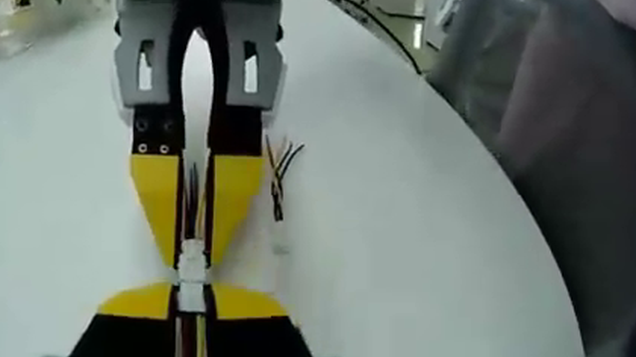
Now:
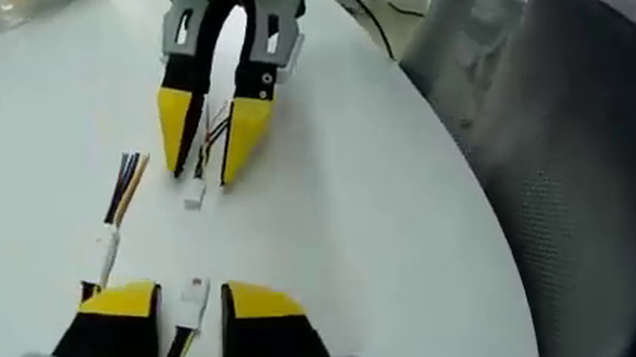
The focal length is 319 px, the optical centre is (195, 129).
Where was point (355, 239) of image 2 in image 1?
[428, 254]
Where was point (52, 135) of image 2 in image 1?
[92, 175]
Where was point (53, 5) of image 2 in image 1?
[55, 29]
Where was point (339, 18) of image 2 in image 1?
[356, 32]
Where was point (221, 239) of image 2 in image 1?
[312, 274]
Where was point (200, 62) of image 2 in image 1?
moved
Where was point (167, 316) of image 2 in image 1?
out of view
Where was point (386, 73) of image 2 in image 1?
[415, 86]
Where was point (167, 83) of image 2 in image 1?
moved
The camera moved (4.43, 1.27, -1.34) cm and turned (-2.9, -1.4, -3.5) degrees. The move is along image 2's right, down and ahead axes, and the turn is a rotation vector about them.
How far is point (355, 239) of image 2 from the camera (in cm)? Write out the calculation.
Same point in image 1: (428, 254)
Lens distortion: too large to triangulate
Estimated depth ≈ 14.4 cm
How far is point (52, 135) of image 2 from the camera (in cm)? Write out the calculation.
Same point in image 1: (92, 175)
Lens distortion: too large to triangulate
Estimated depth ≈ 23.9 cm
